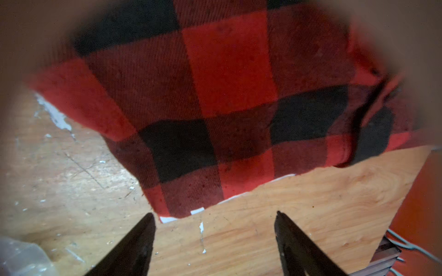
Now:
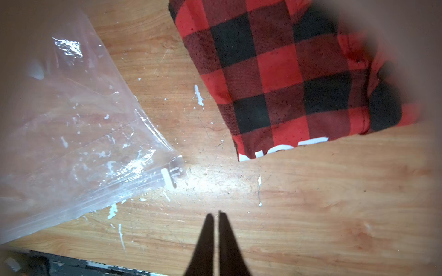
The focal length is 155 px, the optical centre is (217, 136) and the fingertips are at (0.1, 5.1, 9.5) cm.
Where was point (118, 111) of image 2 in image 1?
out of view
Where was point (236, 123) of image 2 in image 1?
[152, 167]
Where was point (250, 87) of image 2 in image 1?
[173, 103]
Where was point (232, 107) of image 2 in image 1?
[140, 142]
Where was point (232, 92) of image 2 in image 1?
[134, 110]
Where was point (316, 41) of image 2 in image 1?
[309, 17]
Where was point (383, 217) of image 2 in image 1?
[322, 224]
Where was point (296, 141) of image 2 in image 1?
[255, 186]
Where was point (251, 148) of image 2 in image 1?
[182, 204]
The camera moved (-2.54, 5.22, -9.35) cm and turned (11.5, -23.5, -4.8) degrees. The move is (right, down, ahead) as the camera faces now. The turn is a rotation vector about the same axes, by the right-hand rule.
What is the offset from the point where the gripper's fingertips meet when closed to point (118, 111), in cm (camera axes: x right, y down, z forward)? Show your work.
Same point in image 1: out of view, so can't triangulate
Depth ≈ 24.2 cm
Right of the camera ≈ -15.4 cm
Down from the camera ≈ -3.6 cm
From the fingertips = (right, down, depth) - fingertips = (-15.4, -3.6, 24.2) - (0.1, 5.1, 9.5) = (-15.5, -8.7, 14.7) cm
Between the fingers? no
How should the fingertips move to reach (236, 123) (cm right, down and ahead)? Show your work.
Same point in image 1: (152, 167)
Lens distortion: small
With the camera's turn undone = (152, 167) rotated by (-11.5, 23.5, 4.8) degrees = (214, 194)
Parallax in y = 194 - 123 = 71 px
Pixels from centre = 194 - 136 = 58 px
Depth = (focal length · move down - pixels from centre · move ahead) / parallax = (155 · 5.22 - 58 · (-9.35)) / 71 = (809.1 - (-542.3)) / 71 = 1351.4 / 71 = 19.0 cm
Right of the camera = (x - centre x) · depth / focal length = (236 - 217) · 19.0 / 155 = 2.3 cm
Down from the camera = (y - centre y) · depth / focal length = (123 - 136) · 19.0 / 155 = -1.6 cm
From the fingertips = (right, down, depth) - fingertips = (2.3, -1.6, 19.0) - (0.1, 5.1, 9.5) = (2.2, -6.7, 9.5) cm
Between the fingers? no
